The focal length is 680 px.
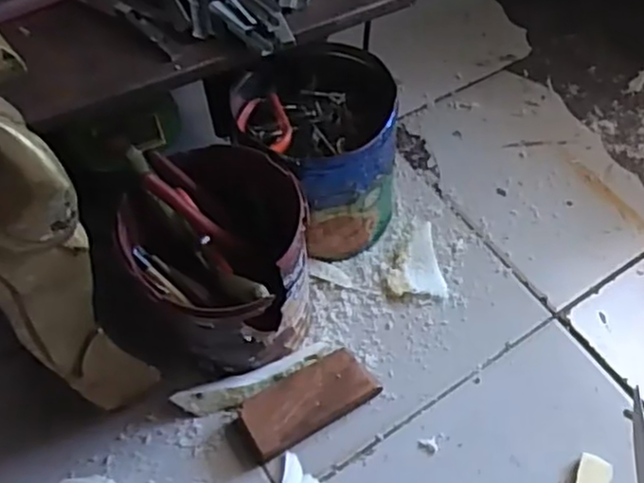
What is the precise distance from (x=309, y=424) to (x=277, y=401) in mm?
33

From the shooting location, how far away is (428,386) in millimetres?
596

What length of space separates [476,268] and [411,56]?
321 mm

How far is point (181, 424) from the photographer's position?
58.6 cm

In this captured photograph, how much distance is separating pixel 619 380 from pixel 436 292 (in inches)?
7.34

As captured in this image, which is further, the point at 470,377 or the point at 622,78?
the point at 622,78

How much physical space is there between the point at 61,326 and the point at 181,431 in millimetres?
152

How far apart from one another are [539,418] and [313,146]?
0.309 m

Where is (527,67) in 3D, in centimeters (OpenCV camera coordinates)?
(26.3, -21.9, 82.7)

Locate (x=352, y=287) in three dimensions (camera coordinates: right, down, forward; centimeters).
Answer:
(3.4, 4.5, 65.7)

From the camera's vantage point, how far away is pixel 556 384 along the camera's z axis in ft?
1.921

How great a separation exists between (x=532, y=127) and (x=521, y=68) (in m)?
0.105

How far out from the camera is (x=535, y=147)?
2.449 ft

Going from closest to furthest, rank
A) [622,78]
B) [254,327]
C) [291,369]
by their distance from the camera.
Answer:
[254,327], [291,369], [622,78]

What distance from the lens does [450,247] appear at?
677 mm

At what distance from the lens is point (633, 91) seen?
81.6cm

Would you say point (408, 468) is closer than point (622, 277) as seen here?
Yes

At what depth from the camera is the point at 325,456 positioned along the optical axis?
56.4cm

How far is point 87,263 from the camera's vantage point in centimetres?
44.0

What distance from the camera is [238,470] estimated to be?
0.560 m

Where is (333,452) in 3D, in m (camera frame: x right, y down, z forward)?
(0.013, 0.176, 0.566)

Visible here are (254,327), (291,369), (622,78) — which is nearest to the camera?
(254,327)
